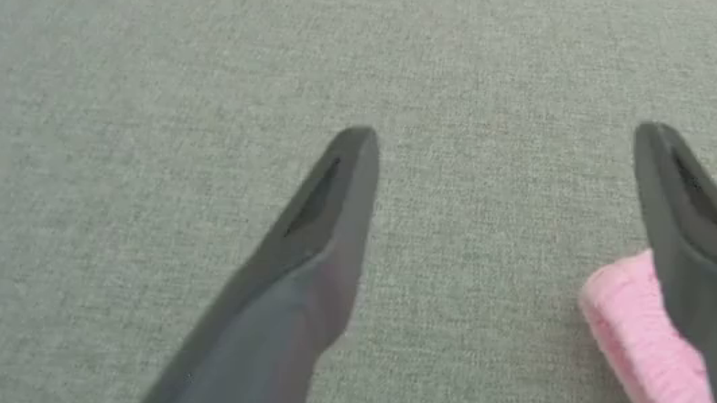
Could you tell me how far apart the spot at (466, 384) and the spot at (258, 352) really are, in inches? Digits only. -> 4.7
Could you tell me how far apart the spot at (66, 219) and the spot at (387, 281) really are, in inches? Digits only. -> 4.0
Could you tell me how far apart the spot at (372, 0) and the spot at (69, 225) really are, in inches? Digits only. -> 6.0
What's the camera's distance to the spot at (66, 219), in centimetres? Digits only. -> 22.6
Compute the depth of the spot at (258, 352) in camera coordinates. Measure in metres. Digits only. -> 0.078
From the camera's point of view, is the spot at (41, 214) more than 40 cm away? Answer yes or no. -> No
